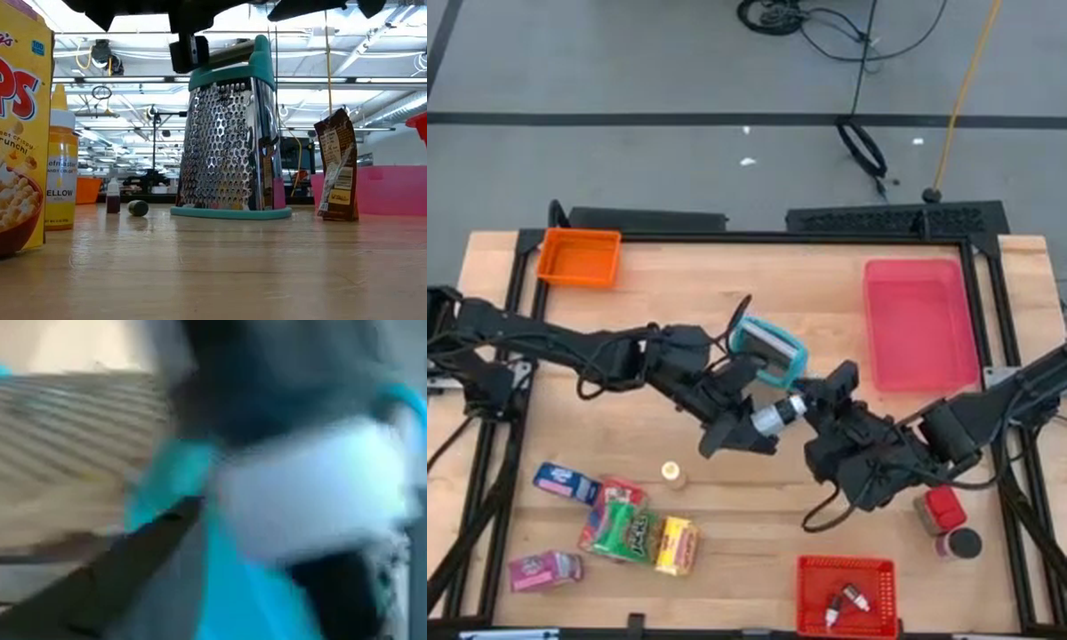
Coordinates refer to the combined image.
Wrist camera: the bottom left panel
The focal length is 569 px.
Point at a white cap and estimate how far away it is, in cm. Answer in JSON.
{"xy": [315, 497], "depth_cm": 7.5}
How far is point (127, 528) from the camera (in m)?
0.179
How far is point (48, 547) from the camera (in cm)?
20.1
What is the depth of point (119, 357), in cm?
43.3
